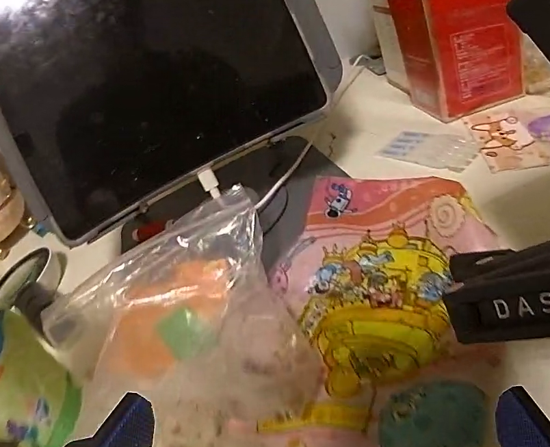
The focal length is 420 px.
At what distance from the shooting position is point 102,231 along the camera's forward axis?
0.278 m

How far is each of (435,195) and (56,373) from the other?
230 mm

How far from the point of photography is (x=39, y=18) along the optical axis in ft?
0.765

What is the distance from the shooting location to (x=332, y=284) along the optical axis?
0.246 m

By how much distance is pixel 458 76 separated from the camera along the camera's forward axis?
341mm

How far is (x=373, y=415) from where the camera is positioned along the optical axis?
0.174 meters

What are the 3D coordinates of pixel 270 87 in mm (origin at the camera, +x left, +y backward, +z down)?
(5, -284, -95)

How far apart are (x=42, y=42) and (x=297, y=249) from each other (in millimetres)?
229

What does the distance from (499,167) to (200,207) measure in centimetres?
22.2

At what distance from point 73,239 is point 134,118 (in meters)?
0.092

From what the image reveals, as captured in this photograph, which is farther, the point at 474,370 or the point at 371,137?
the point at 371,137

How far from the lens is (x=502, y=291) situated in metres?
0.108

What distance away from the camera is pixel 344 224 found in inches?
10.54

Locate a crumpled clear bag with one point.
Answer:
(189, 325)

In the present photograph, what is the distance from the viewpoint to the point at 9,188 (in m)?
0.515

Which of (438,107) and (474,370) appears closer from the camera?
(474,370)

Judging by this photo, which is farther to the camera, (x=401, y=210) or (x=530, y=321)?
(x=401, y=210)

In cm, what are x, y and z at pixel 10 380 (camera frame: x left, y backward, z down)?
(12.5, -15.6, 6.7)
